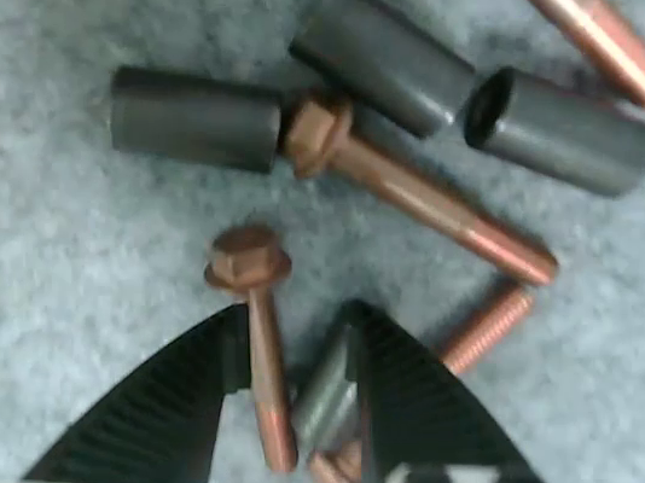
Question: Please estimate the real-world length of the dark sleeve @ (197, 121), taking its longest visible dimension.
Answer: 34 millimeters.

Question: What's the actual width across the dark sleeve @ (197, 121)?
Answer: 17 millimeters.

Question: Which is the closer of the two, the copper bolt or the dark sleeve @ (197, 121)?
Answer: The dark sleeve.

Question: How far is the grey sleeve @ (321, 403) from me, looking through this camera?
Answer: 136 millimeters.

